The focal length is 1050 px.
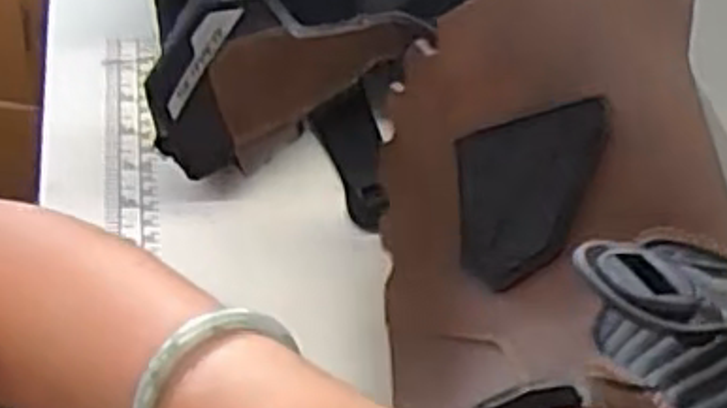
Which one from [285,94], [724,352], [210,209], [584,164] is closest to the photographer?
[724,352]

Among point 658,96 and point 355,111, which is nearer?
point 658,96

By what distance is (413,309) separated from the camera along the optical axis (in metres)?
0.432

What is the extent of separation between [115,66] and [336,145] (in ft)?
0.465

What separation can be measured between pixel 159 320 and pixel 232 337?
29mm

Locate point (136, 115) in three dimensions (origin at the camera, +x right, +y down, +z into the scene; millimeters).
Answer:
(-127, -50, 585)

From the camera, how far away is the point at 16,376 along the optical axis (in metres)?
0.370

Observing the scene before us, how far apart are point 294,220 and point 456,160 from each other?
16.3 cm

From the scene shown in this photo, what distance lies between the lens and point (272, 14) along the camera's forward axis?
0.475 metres

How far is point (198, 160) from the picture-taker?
0.489 metres

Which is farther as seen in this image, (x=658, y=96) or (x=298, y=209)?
(x=298, y=209)

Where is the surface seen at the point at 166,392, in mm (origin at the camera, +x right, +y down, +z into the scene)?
(-59, 56, 317)

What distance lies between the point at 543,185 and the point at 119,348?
0.156 m

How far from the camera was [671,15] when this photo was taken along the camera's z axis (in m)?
0.352

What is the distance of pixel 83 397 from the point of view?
0.345m

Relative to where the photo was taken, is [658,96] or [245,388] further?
[658,96]

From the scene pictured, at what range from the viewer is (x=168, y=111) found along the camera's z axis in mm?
454

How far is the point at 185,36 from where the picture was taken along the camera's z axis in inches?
17.67

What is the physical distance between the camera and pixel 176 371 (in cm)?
32.0

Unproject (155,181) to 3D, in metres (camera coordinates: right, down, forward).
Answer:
(-0.107, -0.012, 0.536)

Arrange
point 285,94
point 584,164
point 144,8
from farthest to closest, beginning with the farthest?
1. point 144,8
2. point 285,94
3. point 584,164

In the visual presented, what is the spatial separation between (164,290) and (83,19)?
314 millimetres
